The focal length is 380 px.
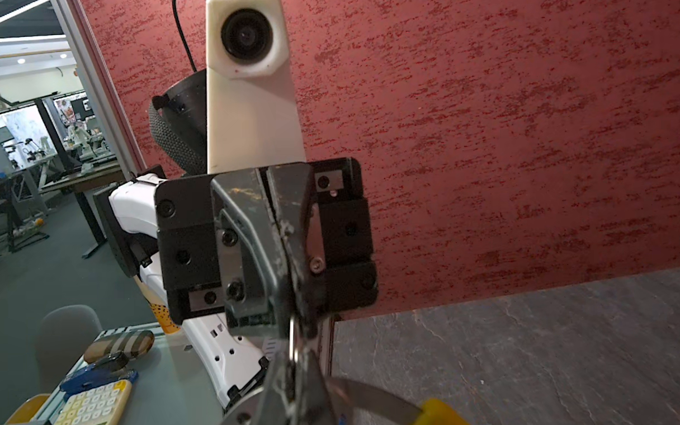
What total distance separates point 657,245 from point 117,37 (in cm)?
99.2

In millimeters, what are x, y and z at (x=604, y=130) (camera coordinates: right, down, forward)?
(411, -127, 648)

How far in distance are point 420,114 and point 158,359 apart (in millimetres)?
680

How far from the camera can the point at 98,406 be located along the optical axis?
659 millimetres

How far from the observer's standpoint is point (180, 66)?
61.4cm

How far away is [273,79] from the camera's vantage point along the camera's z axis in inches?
6.53

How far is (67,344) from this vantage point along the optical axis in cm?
99.2

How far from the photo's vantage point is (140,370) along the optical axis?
2.466 ft

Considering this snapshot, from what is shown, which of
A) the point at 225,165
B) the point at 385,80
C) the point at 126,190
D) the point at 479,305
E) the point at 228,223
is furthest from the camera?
the point at 479,305

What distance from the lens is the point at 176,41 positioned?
596mm

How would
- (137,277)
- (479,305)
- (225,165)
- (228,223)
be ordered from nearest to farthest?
(228,223) → (225,165) → (137,277) → (479,305)

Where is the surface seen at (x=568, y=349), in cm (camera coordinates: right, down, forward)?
(30.9, 17.0, 59.9)

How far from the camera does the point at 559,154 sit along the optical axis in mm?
665

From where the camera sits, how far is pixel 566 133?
2.136ft

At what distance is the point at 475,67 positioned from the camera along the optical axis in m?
0.608

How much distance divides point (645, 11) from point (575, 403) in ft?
1.675

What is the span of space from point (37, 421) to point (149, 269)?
45.2cm

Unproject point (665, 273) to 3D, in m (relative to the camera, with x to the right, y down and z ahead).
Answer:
(0.496, 0.080, 0.678)

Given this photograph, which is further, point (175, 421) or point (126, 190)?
point (175, 421)

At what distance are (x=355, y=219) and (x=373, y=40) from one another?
478 mm

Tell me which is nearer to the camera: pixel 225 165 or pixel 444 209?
pixel 225 165

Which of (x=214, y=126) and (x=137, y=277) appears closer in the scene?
(x=214, y=126)

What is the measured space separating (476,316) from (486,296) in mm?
107
